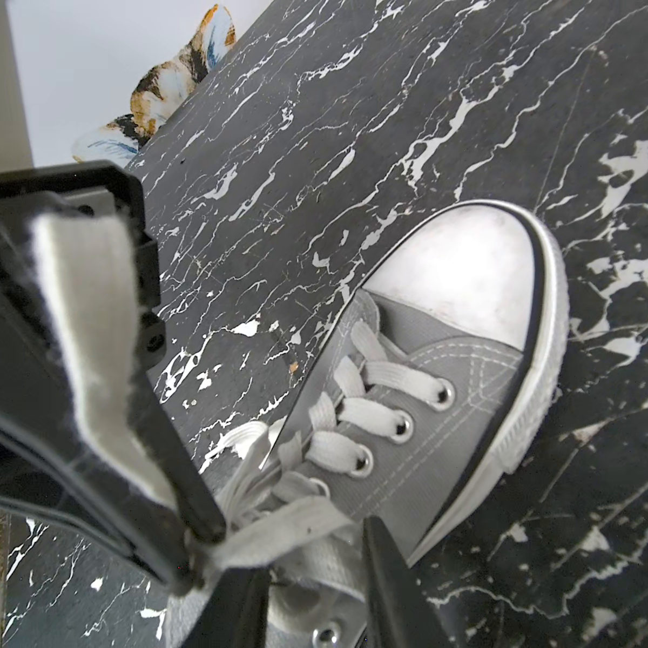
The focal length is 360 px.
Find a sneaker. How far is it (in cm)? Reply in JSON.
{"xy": [417, 414], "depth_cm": 12.5}
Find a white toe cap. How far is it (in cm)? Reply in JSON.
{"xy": [460, 271], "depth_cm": 15.1}
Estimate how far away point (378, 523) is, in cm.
8.5
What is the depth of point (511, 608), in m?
0.119
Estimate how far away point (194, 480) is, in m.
0.075
